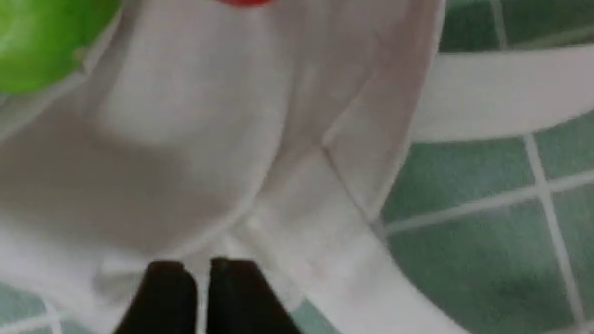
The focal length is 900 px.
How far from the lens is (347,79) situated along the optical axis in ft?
0.785

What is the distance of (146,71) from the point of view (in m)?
0.230

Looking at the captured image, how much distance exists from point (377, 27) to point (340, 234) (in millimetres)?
55

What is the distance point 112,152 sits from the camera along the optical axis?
224mm

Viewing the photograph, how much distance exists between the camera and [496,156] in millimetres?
265

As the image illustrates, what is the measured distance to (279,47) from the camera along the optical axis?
0.773 feet

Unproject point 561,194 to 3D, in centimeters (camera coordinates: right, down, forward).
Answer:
(7.4, 0.7, 26.8)

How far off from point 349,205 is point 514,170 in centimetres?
5.7

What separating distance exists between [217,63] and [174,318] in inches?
5.59

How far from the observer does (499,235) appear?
266mm

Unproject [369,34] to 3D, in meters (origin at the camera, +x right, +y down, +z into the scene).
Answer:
(0.019, -0.035, 0.239)

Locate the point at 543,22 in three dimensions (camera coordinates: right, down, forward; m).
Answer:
(0.069, -0.041, 0.265)

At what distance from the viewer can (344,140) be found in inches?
9.39

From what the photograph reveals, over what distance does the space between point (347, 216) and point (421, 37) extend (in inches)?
1.96

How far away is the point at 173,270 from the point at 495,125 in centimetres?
16.1

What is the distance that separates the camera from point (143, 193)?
0.222 m

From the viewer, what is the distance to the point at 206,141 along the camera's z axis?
0.232m

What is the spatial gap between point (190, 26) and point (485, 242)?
10.4 cm
